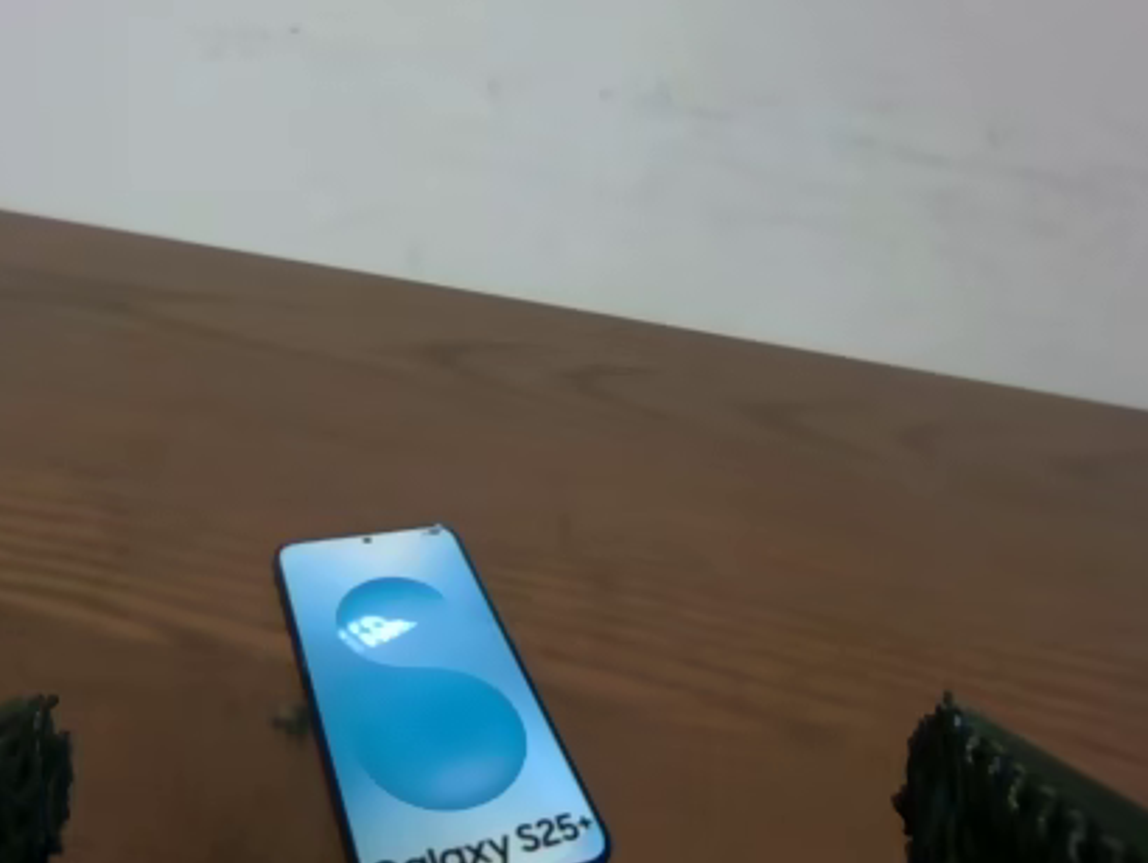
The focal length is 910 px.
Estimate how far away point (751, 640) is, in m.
0.37
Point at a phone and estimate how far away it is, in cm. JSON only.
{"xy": [471, 825], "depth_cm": 26.4}
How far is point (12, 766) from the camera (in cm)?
9.0
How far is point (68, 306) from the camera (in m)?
0.51
